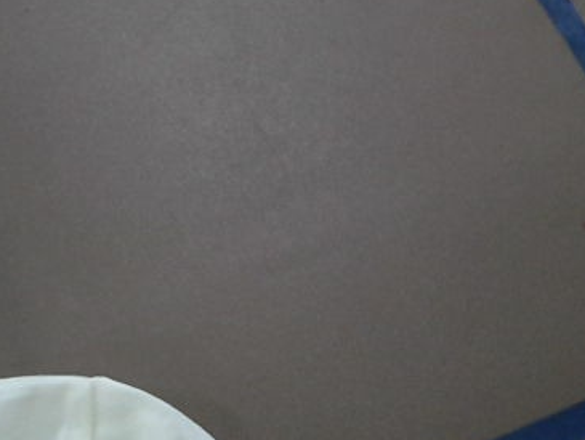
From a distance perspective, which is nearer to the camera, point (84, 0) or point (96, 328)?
point (96, 328)

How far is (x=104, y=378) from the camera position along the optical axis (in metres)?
0.21

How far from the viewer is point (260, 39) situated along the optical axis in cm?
26.5

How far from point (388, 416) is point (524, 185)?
88 mm

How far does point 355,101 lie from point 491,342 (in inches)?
3.57

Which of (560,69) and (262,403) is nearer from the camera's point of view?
(262,403)

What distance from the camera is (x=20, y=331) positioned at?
22.3 centimetres

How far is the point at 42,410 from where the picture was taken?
8.38 inches

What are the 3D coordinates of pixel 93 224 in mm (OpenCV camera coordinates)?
(-65, 1, 237)

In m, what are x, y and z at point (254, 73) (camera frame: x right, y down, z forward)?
(-0.014, -0.051, 0.260)

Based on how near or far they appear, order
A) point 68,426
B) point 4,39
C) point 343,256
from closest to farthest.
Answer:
1. point 68,426
2. point 343,256
3. point 4,39

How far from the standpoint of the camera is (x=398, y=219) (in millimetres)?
242

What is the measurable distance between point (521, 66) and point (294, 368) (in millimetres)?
131

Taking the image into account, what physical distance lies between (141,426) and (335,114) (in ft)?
0.40

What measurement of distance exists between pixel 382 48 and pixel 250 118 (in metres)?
0.05

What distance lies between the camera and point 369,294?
233mm

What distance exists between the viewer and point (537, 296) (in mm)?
235

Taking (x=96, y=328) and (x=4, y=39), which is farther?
(x=4, y=39)

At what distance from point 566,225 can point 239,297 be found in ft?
0.35

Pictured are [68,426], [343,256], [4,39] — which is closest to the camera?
[68,426]

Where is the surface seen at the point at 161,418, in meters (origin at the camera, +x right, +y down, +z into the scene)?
(-0.037, 0.056, 0.206)

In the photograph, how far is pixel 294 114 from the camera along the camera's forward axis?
0.25 m

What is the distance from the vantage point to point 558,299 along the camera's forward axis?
235mm
